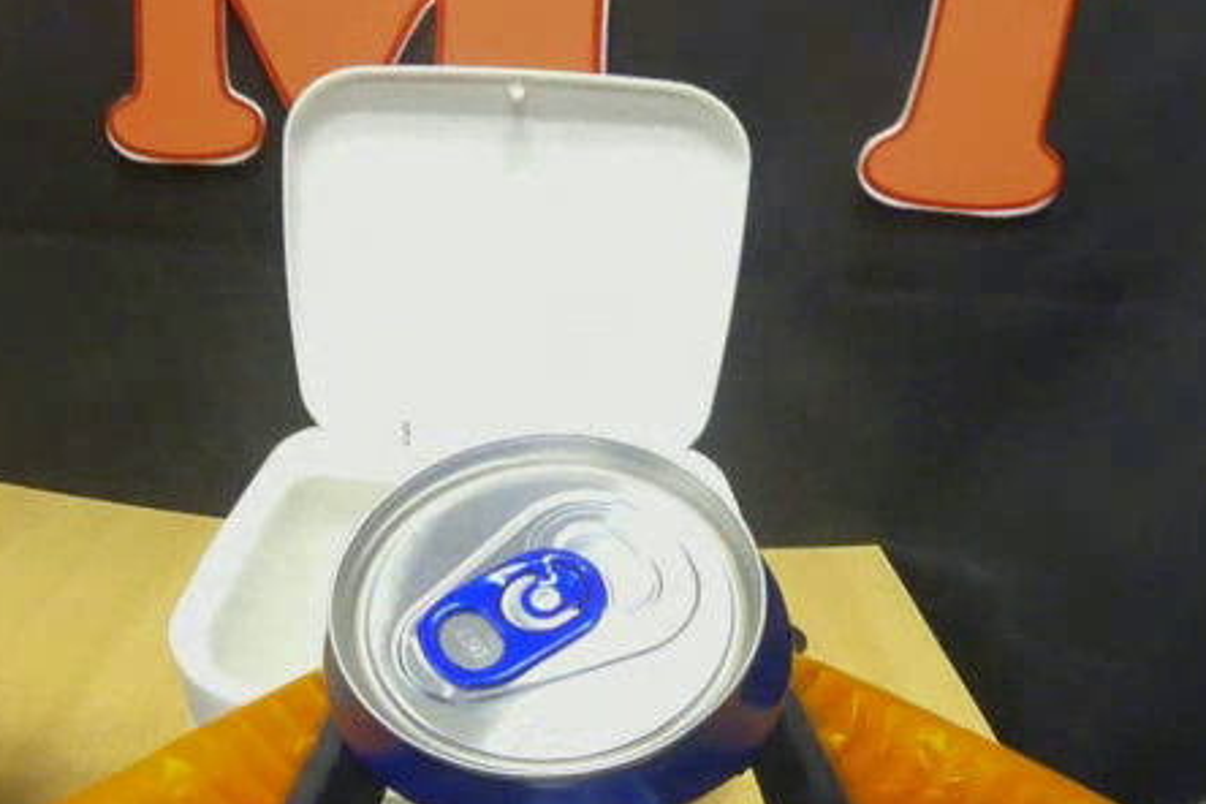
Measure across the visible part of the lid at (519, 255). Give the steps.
Actual size ≈ 18.7 cm
Edges: (286, 255), (737, 255)
Size in the image = 737 - 286 = 451 px
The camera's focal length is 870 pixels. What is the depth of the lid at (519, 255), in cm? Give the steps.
Distance = focal length · actual size / size in the image = 870 · 18.7 / 451 = 36.1 cm
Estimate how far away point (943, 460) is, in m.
0.644
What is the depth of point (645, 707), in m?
0.094
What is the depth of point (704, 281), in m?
0.348
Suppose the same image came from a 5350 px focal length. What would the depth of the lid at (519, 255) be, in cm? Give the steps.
Distance = focal length · actual size / size in the image = 5350 · 18.7 / 451 = 221.8 cm
